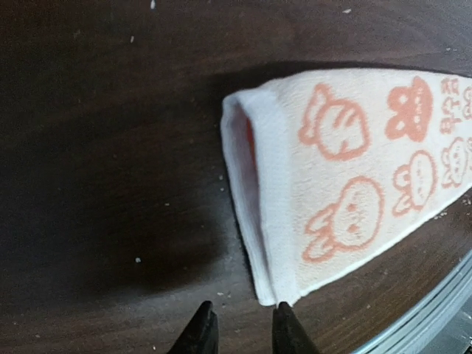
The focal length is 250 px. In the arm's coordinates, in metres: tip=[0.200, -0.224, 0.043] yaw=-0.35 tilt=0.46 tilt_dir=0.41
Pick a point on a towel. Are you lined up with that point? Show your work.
Towel: pixel (344, 158)
Where the gripper would land: (222, 275)
Gap right in the picture ~ 0.065 m
Gap up in the picture ~ 0.063 m
Picture right, in the arm's axes = (cos(yaw), sin(yaw)) = (cos(-0.35), sin(-0.35)) = (0.939, -0.343)
Picture up, in the arm's axes = (-sin(yaw), cos(yaw)) = (0.343, 0.939)
Move = gap right * picture right + gap up * picture up = 0.065 * (0.939, -0.343) + 0.063 * (0.343, 0.939) = (0.083, 0.037) m
Goal = tip + move = (0.200, -0.224) + (0.083, 0.037) = (0.283, -0.187) m
Distance to move = sqrt(0.083**2 + 0.037**2) = 0.091 m
Lined up (within 0.02 m)? 0.091 >= 0.02, so no
